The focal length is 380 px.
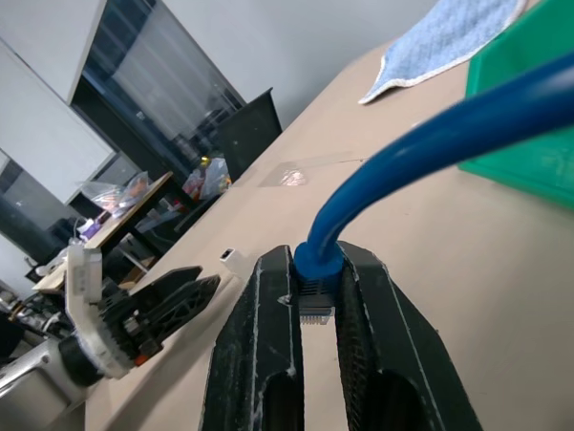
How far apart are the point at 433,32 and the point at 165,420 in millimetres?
505

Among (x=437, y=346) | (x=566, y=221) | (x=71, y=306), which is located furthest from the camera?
(x=71, y=306)

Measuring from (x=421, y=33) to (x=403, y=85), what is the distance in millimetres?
80

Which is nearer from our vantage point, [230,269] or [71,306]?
[71,306]

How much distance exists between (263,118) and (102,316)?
806 mm

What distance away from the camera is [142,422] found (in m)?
0.30

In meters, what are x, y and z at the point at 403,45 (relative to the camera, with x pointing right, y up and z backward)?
(0.161, 0.235, -0.522)

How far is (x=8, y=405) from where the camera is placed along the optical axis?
276mm

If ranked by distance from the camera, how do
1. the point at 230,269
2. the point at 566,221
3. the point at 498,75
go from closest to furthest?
the point at 566,221 < the point at 498,75 < the point at 230,269

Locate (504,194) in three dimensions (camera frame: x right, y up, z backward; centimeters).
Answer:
(12.5, 1.2, -21.9)

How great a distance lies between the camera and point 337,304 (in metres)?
0.08

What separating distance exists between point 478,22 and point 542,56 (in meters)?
0.24

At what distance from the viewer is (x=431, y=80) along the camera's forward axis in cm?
42.6

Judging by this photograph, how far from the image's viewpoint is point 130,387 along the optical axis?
361 millimetres

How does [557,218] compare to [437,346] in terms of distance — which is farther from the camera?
[557,218]

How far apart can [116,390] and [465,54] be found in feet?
1.66

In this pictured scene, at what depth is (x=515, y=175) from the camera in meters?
0.20

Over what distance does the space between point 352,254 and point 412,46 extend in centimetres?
49.4

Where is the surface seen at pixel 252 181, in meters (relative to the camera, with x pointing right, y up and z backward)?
(-0.059, 0.058, -0.636)

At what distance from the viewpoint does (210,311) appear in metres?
0.37

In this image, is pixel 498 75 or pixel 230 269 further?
pixel 230 269

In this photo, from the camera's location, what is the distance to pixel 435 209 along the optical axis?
249 millimetres

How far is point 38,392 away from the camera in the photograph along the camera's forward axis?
0.29 m
